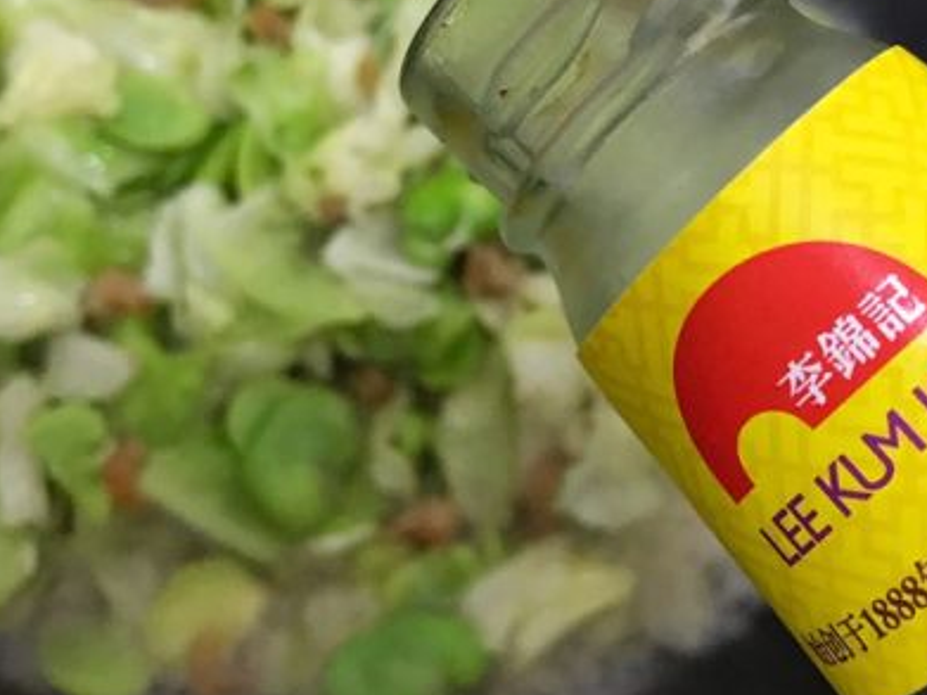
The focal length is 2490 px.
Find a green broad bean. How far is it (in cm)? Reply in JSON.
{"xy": [299, 456], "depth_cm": 30.5}
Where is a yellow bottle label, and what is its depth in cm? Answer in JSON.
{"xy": [913, 373], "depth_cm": 20.8}
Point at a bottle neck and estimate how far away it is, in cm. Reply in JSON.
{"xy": [615, 77], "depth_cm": 22.7}
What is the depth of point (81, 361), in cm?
31.2
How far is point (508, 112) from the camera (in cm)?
22.8
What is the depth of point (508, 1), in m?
0.228
